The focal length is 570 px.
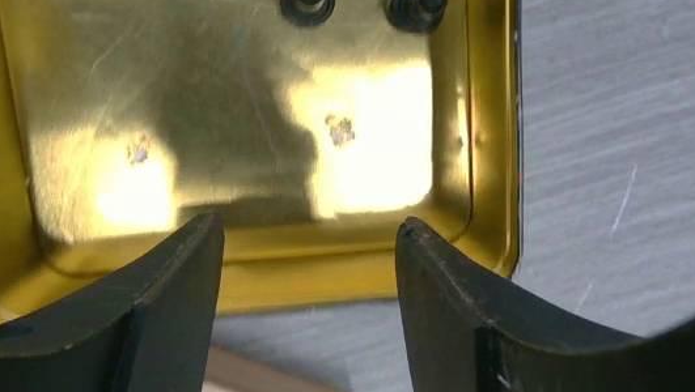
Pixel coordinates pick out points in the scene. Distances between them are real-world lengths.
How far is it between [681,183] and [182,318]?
0.707ft

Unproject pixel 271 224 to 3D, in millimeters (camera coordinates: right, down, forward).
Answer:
(-30, 11, 222)

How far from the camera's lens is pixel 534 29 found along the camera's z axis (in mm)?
216

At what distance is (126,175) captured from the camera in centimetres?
21.2

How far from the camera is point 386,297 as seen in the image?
18.1 cm

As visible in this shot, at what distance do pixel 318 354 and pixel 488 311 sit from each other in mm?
169

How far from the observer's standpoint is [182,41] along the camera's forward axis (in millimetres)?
201

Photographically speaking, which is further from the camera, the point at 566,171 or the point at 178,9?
the point at 566,171

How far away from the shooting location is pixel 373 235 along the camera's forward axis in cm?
22.7

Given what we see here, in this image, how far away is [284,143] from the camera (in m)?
0.215

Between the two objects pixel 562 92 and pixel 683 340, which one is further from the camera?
pixel 562 92

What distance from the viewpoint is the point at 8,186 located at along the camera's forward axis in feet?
0.632

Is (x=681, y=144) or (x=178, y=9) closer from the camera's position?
(x=178, y=9)

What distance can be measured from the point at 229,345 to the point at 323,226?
0.213 feet

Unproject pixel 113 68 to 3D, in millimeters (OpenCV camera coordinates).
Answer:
(-86, -47, 201)

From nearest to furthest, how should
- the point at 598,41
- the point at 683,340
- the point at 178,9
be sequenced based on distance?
the point at 683,340 → the point at 178,9 → the point at 598,41

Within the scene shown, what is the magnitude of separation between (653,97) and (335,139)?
0.418 ft

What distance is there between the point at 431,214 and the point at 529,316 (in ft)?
0.480

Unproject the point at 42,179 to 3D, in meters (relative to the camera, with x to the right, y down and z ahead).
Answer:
(-0.116, -0.006, 0.208)

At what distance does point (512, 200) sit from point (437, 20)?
0.066m

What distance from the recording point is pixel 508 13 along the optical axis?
0.165 meters

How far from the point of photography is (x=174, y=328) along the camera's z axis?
0.099 meters

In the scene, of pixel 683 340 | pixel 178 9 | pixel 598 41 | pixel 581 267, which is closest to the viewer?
pixel 683 340
